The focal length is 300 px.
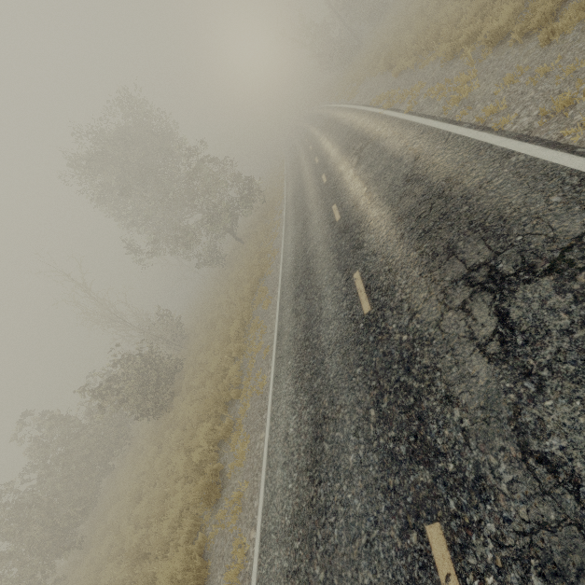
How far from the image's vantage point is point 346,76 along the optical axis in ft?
90.7

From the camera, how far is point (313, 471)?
4.91 m

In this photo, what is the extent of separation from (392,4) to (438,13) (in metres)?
21.1

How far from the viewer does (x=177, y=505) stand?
8.96 meters

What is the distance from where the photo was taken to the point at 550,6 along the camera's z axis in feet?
20.0

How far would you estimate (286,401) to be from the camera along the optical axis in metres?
6.85

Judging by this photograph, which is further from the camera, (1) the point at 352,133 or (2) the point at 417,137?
(1) the point at 352,133

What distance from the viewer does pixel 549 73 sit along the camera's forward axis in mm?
5628

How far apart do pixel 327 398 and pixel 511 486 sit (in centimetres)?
315

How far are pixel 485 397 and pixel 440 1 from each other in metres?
19.1

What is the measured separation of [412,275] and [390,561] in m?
4.02

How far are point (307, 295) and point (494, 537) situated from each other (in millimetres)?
6806

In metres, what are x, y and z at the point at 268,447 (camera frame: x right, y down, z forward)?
(-0.54, 3.43, 6.59)

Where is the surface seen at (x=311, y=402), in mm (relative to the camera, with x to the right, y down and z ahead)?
(373, 2208, 5981)

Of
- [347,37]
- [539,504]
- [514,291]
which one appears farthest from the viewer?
[347,37]

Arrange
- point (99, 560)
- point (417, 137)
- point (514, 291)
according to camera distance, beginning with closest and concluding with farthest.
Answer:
point (514, 291) → point (417, 137) → point (99, 560)

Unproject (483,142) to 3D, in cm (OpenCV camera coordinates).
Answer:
(374, -294, 589)

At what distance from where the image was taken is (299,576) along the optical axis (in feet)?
13.5

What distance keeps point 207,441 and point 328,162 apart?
13.9m

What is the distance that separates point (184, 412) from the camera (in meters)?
14.5

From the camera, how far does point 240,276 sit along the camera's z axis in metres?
19.3

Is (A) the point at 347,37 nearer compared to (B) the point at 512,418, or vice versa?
(B) the point at 512,418

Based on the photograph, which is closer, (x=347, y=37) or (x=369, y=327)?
(x=369, y=327)
